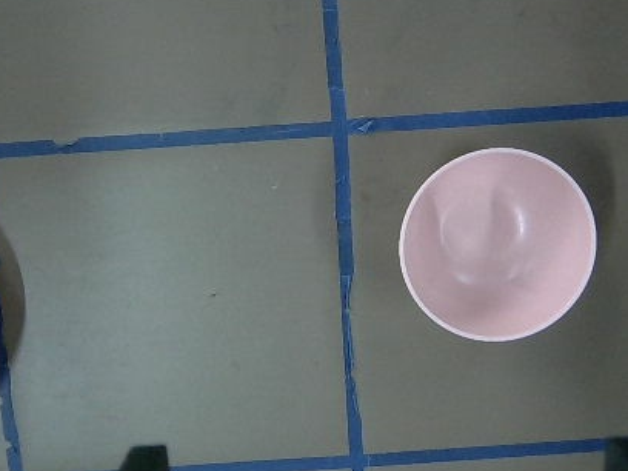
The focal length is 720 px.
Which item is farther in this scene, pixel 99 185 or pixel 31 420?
pixel 31 420

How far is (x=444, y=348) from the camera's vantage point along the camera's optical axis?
500mm

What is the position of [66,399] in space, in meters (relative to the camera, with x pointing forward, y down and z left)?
(0.508, 0.114, 0.172)

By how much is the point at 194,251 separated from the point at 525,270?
222mm

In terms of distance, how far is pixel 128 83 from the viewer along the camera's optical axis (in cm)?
46.3

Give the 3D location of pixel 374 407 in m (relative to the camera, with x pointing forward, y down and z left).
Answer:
(0.508, 0.120, -0.043)

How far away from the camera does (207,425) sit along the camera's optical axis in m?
0.511

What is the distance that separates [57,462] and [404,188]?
311 millimetres

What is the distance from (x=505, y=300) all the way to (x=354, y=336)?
10.5cm

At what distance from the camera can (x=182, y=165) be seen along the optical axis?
0.473m

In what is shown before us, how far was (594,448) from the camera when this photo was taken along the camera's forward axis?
0.513 meters

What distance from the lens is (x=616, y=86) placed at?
1.510ft

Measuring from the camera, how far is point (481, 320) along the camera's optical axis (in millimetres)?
456

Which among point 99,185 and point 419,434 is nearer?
point 99,185

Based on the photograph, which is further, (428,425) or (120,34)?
(428,425)

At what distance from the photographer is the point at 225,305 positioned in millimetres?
493

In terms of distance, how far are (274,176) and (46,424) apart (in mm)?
238

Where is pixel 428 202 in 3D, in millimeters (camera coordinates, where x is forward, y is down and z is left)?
(469, -22, -76)

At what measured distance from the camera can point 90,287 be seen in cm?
49.0

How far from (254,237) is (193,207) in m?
0.046

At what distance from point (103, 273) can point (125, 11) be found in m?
0.174
